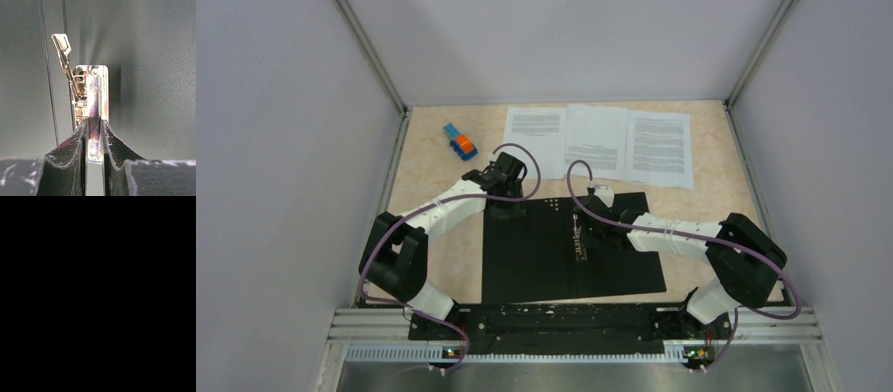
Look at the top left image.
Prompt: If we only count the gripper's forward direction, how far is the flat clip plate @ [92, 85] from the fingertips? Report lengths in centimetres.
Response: 2.3

